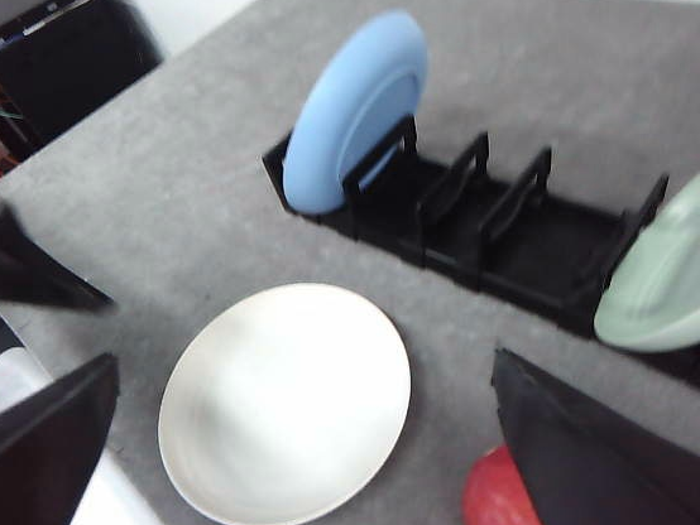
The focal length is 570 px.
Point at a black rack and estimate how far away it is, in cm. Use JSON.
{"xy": [516, 241], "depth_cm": 49.2}
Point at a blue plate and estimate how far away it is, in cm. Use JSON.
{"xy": [369, 86], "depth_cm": 45.1}
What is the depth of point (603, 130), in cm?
56.0
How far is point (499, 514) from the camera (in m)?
0.302
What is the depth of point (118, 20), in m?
1.640
